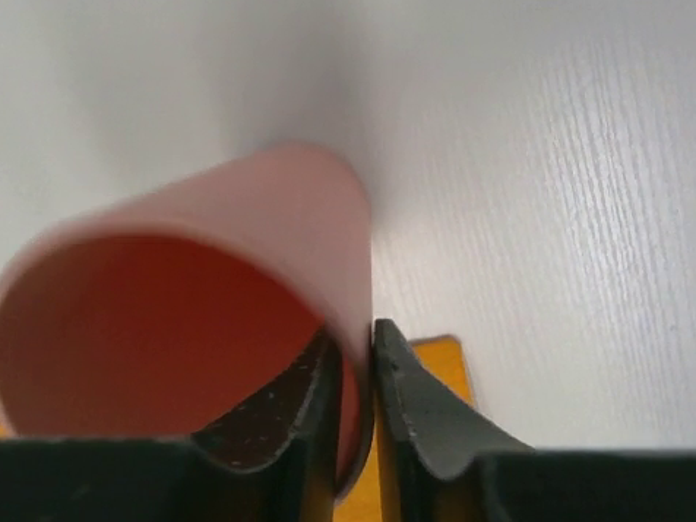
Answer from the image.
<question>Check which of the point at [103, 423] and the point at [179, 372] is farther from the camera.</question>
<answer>In terms of distance to the camera, between the point at [103, 423] and the point at [179, 372] the larger belongs to the point at [179, 372].</answer>
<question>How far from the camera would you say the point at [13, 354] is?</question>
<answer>The distance from the camera to the point at [13, 354] comes out to 5.3 in.</answer>
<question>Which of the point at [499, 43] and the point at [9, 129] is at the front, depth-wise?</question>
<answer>Checking the point at [499, 43] against the point at [9, 129], the one with less depth is the point at [499, 43].</answer>
